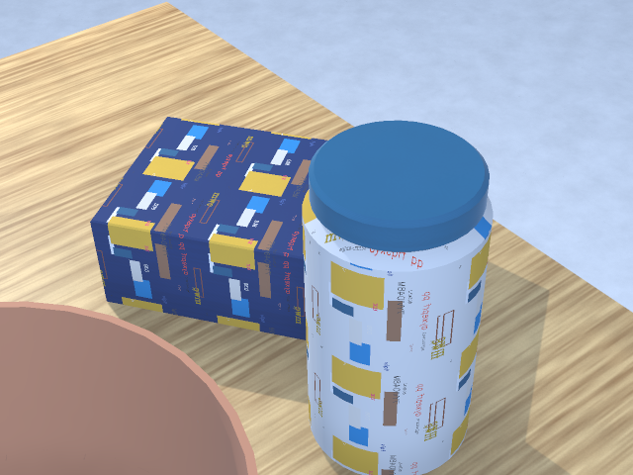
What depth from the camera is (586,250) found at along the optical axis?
1.678 m

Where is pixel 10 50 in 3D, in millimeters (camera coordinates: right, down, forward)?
(-688, -419, 2242)

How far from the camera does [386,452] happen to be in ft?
1.412

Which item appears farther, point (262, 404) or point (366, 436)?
point (262, 404)

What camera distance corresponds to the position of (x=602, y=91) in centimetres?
206.5

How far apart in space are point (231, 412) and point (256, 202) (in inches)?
7.79

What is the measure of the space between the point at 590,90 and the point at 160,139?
166.4 cm

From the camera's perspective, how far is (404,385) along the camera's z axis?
403mm

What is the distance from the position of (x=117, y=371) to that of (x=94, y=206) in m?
0.243

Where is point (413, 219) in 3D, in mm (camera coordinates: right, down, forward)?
(35, -7, 355)

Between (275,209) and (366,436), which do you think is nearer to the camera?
(366,436)

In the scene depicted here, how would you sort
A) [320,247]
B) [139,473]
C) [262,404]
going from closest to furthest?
[320,247]
[139,473]
[262,404]

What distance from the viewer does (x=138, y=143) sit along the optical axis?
2.163 ft

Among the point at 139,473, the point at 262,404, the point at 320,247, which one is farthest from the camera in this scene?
the point at 262,404

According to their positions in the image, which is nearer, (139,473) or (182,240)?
(139,473)

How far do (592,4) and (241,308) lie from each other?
206.2 cm

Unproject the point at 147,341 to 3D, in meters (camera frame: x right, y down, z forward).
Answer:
(-0.061, 0.038, 0.361)

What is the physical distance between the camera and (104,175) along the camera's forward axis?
633mm

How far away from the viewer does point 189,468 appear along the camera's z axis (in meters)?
0.392

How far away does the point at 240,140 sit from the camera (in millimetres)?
559

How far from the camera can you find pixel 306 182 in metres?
0.527

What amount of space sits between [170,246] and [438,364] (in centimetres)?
16.5

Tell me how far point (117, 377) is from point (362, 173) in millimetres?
123
